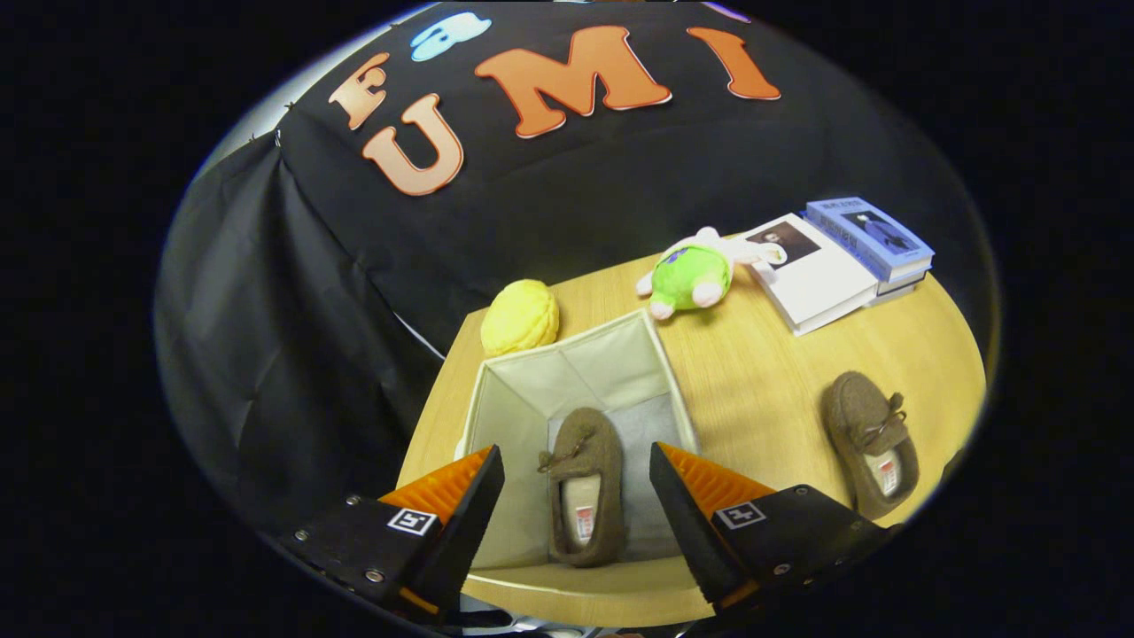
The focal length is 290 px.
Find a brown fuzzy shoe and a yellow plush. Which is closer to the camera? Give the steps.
Brown fuzzy shoe: at (585, 459), depth ≈ 31.9 cm
Yellow plush: at (521, 317), depth ≈ 49.0 cm
Comparison: 31.9 < 49.0
Closer: brown fuzzy shoe
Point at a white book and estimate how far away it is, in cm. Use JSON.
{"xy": [820, 284], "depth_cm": 30.6}
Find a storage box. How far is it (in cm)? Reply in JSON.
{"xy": [604, 370], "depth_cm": 30.9}
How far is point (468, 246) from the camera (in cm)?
74.5
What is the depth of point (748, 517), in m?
0.060
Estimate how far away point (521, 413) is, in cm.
33.8
